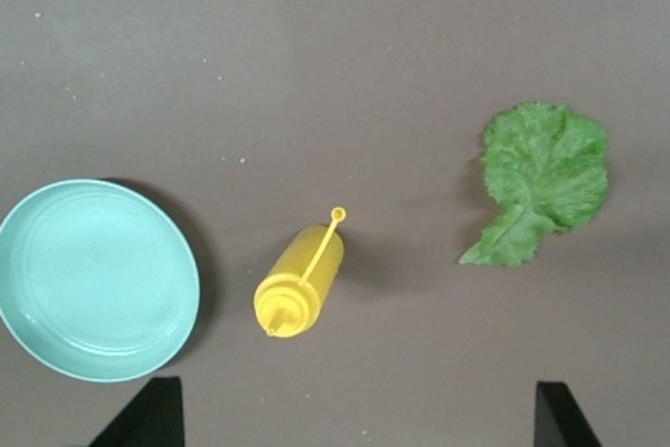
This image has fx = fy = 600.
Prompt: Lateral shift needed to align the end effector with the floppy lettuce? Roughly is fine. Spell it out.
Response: Fourteen centimetres right.

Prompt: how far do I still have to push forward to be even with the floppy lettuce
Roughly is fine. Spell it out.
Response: Thirty-eight centimetres.

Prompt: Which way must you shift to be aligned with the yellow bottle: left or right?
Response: Left.

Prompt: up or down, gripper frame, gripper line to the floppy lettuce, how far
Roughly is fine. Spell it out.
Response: Three centimetres up.

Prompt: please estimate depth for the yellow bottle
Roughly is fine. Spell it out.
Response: Forty-two centimetres.

